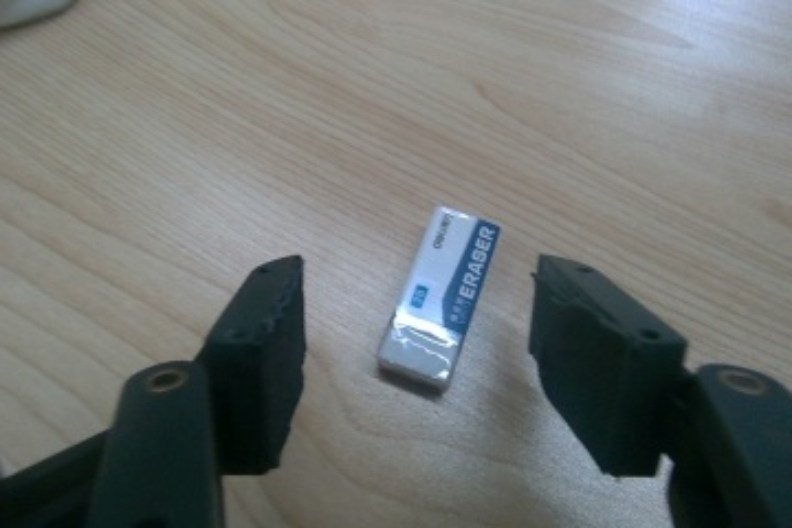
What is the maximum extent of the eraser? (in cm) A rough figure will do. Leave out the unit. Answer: 4
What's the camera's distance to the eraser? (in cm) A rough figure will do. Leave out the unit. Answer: 11
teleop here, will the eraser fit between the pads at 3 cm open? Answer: Yes.
